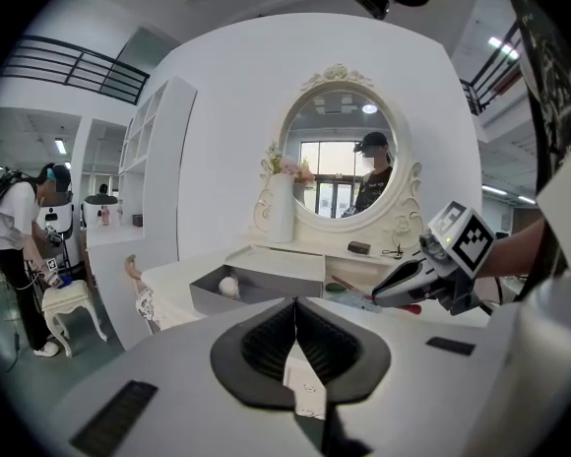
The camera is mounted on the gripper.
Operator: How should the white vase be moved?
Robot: Slowly, keeping it upright
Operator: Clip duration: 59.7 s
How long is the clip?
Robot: The clip lasts 59.7 s.
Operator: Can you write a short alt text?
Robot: A wrist camera view of a gripper facing a white dressing table in a bright room.
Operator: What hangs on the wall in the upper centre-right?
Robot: An ornate oval mirror
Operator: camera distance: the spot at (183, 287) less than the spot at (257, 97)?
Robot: yep
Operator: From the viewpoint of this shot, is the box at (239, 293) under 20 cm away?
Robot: nope
